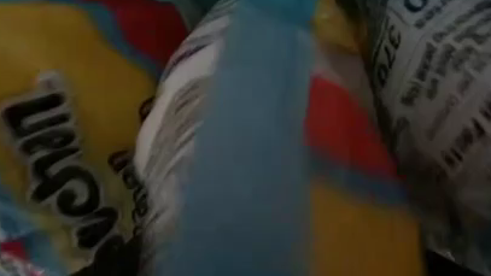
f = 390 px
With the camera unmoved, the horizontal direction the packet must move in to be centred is right.
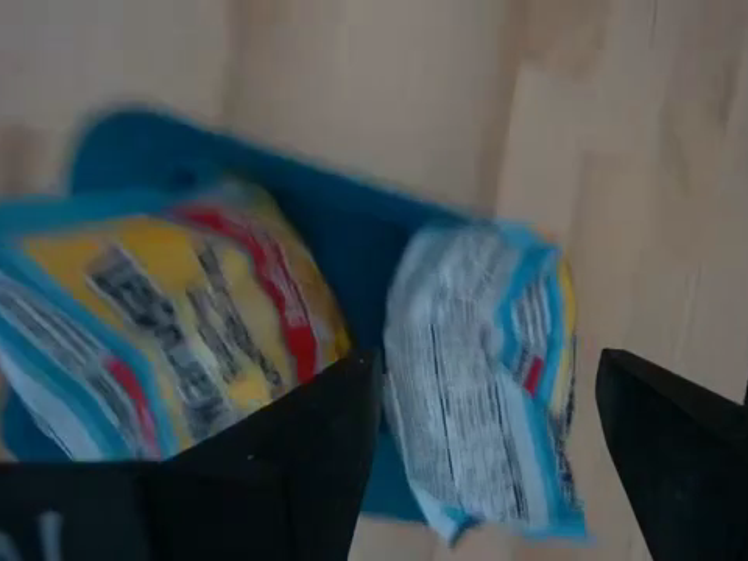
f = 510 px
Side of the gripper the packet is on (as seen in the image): left
